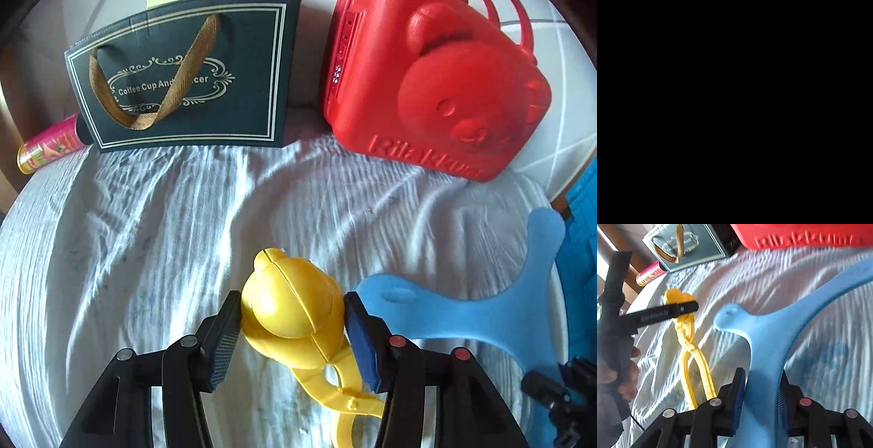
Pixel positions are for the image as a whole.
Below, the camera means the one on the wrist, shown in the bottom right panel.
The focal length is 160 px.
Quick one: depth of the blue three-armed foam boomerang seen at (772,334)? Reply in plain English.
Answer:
The estimated depth of the blue three-armed foam boomerang seen at (772,334) from the camera is 13.0 centimeters.
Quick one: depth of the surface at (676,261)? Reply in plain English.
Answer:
The estimated depth of the surface at (676,261) from the camera is 36.5 centimeters.
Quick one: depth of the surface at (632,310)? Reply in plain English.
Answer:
The estimated depth of the surface at (632,310) from the camera is 50.9 centimeters.
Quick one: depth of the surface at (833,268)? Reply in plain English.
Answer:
The estimated depth of the surface at (833,268) from the camera is 17.9 centimeters.
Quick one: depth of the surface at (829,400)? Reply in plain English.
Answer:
The estimated depth of the surface at (829,400) from the camera is 11.7 centimeters.
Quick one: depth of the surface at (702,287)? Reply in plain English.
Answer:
The estimated depth of the surface at (702,287) from the camera is 30.5 centimeters.
